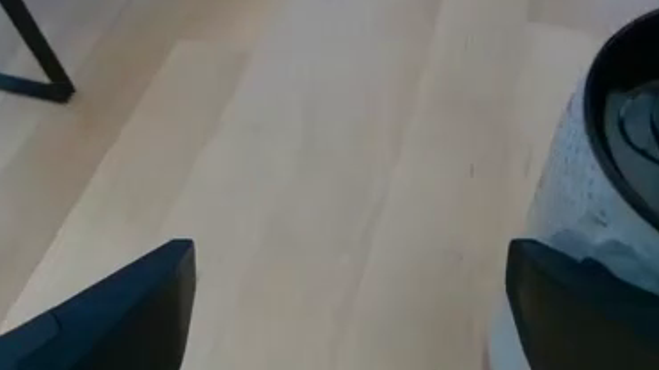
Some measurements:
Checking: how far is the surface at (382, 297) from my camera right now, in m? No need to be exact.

0.24 metres

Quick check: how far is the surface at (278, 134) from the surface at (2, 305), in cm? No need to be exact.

14 centimetres

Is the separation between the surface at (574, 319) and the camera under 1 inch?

no

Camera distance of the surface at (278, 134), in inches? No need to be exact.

11 inches

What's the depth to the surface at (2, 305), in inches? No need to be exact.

9 inches

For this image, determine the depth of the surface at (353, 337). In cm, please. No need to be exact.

23 centimetres

